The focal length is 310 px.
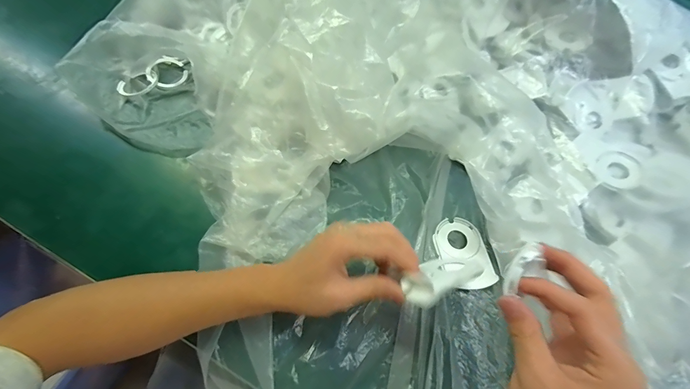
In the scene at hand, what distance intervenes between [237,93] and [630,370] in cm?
41.4

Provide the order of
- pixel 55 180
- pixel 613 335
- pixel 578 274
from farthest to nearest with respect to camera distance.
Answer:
pixel 55 180 → pixel 578 274 → pixel 613 335

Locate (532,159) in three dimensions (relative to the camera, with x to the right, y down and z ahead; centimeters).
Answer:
(17.1, -3.2, 28.7)

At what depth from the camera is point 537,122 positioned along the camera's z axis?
326mm

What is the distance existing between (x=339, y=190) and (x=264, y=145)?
10.4 centimetres

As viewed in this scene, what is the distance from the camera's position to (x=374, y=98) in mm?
296

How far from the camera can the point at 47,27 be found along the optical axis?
1.653 feet

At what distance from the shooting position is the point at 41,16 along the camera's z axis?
49.5 cm

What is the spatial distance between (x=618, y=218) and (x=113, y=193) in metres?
0.606

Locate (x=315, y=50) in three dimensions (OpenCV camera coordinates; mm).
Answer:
(-27, -134, 292)

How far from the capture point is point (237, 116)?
0.366 m

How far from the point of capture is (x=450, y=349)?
1.048ft

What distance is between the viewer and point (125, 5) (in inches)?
15.88

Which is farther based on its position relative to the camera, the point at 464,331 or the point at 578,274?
the point at 464,331

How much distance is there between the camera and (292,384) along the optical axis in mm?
290

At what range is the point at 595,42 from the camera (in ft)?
1.408

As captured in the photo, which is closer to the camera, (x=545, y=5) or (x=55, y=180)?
(x=55, y=180)

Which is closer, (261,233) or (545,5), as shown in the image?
(261,233)

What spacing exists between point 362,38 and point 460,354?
32.7 centimetres

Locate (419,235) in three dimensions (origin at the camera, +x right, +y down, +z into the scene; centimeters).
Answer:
(8.6, 4.7, 36.1)

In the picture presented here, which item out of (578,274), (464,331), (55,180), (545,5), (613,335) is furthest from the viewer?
(545,5)

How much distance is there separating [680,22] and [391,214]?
45.9 centimetres

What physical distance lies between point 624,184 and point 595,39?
0.670 feet
